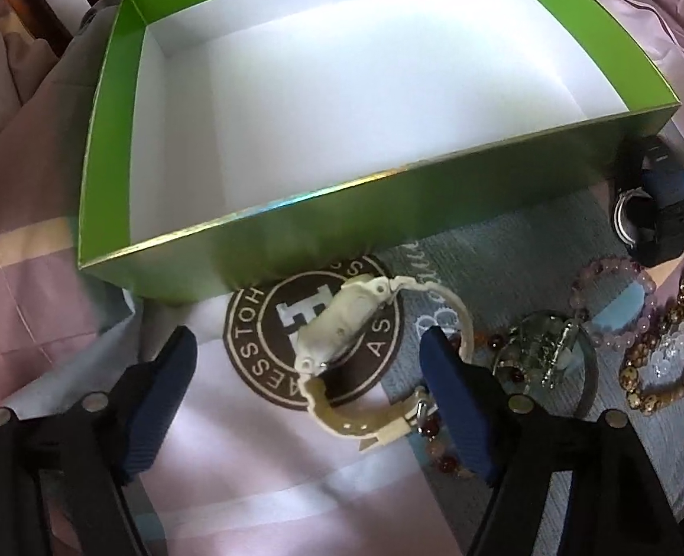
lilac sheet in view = Yes.
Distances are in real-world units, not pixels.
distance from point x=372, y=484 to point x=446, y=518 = 0.038 m.
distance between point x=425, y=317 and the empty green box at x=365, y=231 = 0.050 m.
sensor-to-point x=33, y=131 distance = 0.115 m.
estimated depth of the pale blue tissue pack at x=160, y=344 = Not in this picture.
